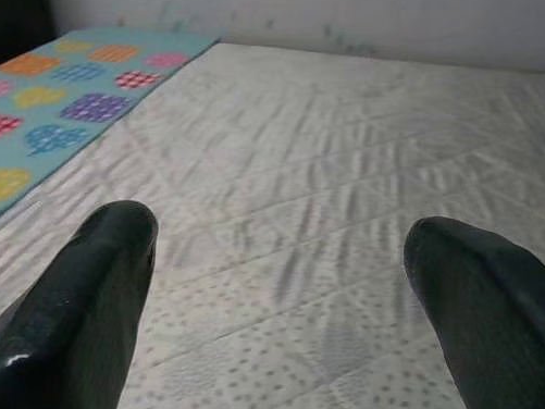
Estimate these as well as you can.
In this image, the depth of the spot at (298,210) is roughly 70.0 cm.
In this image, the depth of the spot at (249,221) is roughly 67.1 cm.
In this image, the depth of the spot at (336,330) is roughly 51.4 cm.
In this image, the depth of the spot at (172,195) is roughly 72.2 cm.
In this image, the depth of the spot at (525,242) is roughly 66.6 cm.
